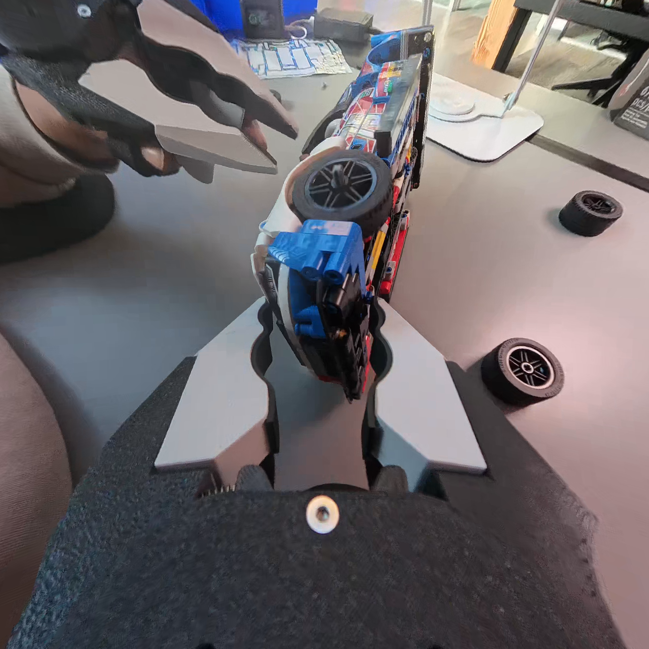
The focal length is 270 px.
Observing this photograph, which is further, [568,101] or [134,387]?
[568,101]

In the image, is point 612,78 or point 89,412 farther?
point 612,78

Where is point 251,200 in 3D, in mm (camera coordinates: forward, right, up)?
(295, -79, 134)

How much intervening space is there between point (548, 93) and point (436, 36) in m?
3.22

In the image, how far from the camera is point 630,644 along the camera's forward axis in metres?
0.13

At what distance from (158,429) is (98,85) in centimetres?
18.0

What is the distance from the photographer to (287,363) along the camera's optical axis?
0.20m

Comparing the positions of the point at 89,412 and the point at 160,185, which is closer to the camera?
the point at 89,412

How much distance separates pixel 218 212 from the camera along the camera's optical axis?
286mm

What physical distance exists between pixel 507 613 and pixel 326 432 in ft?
0.48

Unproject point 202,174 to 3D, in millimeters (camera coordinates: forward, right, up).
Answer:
(189, -85, 104)

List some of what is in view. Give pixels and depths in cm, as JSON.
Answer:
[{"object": "instruction sheet", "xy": [291, 57], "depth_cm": 48.4}, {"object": "car", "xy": [316, 253], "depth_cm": 9.4}]

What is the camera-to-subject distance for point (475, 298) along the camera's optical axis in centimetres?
23.5

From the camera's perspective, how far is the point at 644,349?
0.697 feet

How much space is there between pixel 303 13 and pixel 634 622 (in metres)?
0.99

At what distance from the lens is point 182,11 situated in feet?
0.49

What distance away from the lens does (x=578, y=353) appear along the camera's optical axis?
8.29 inches

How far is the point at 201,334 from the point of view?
216 millimetres
